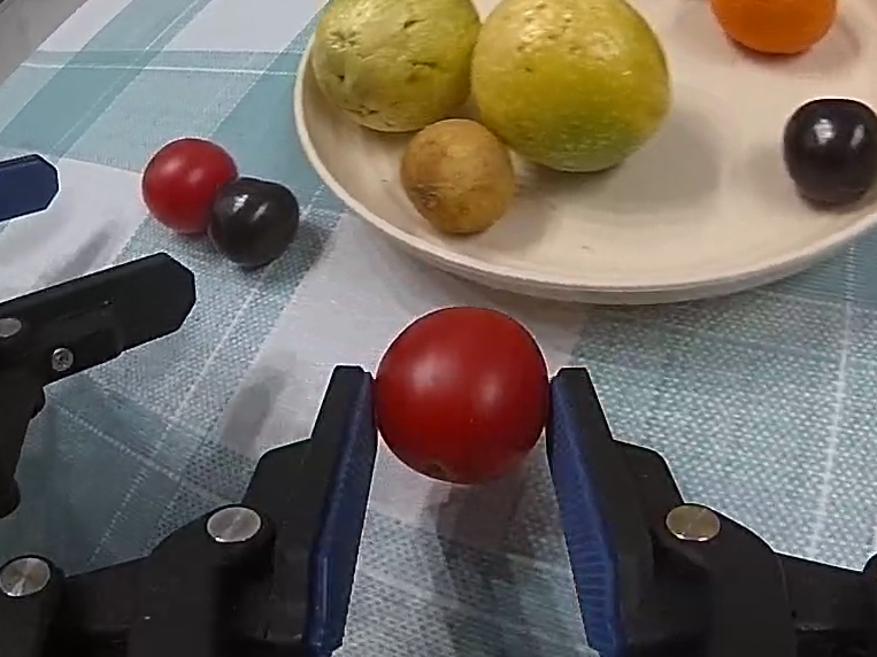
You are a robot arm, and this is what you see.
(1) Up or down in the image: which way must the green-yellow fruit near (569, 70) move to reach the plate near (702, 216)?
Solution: Down
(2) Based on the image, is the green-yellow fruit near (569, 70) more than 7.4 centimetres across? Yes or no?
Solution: No
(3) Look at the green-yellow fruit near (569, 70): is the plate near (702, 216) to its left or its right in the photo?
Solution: Right
